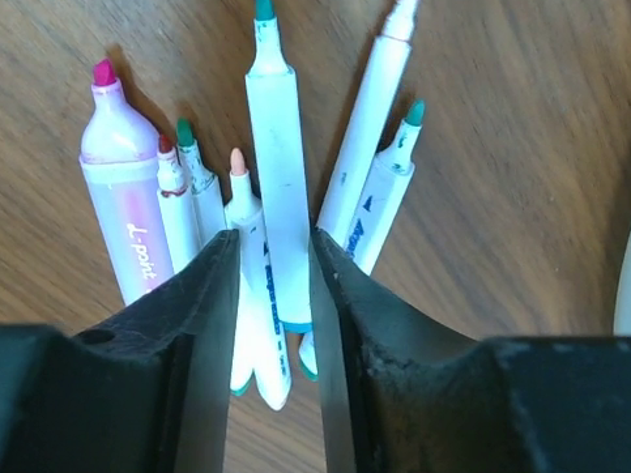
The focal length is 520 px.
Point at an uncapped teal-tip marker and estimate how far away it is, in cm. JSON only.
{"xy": [276, 130], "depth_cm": 13.4}
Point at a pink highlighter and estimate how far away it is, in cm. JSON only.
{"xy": [120, 197], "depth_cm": 14.1}
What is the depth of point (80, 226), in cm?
16.2
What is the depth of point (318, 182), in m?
0.156
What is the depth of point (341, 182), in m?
0.148
